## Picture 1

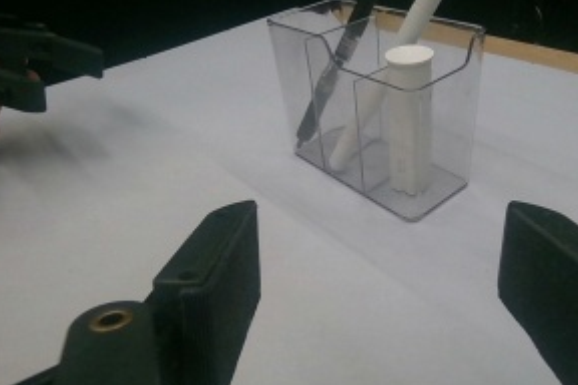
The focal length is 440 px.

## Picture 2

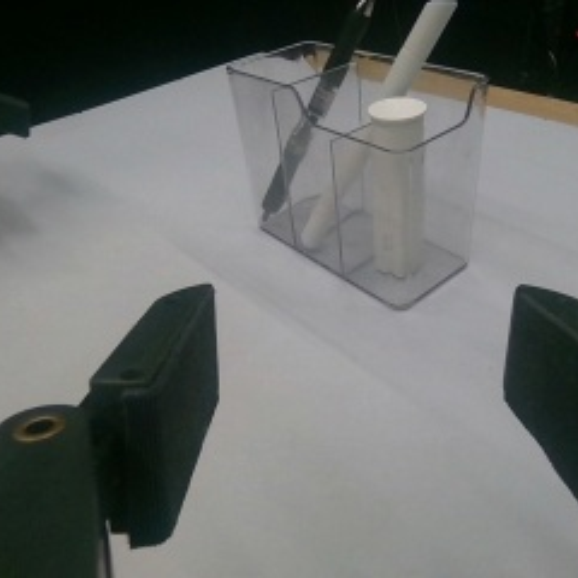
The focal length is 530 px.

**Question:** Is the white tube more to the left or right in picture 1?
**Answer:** Right.

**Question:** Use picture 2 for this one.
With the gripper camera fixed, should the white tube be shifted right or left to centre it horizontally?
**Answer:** Left.

